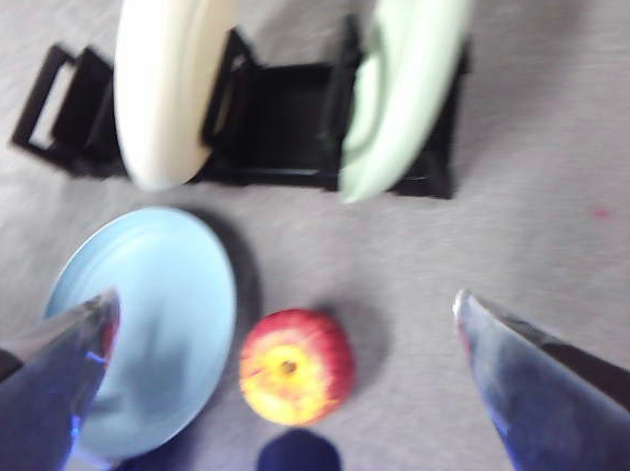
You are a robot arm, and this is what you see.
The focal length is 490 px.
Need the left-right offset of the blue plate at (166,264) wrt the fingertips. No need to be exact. 11 cm to the left
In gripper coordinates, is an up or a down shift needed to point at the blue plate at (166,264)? down
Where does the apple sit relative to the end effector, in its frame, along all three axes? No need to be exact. 0 cm to the right, 13 cm down and 14 cm forward
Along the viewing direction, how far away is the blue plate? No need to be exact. 43 cm
